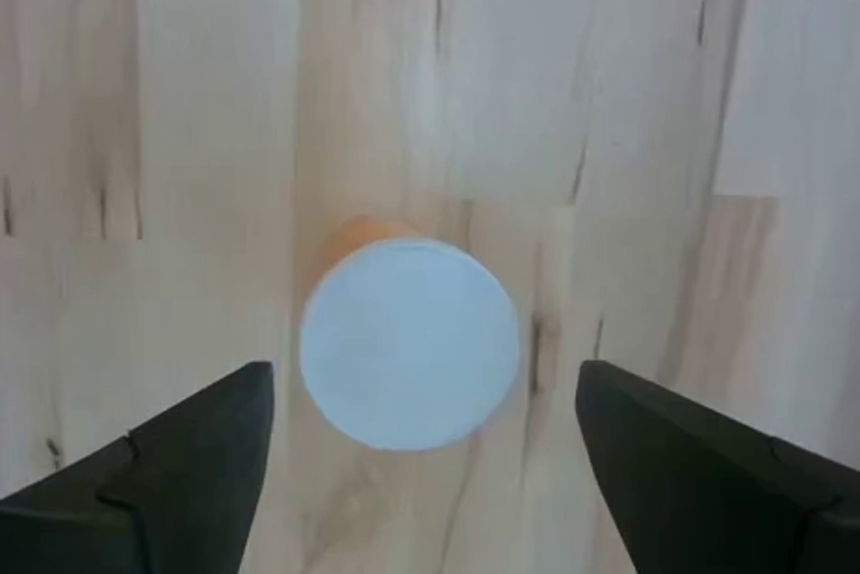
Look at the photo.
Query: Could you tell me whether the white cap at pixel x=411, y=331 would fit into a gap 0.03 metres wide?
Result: nope
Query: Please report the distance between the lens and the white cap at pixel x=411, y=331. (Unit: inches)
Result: 4.7 inches
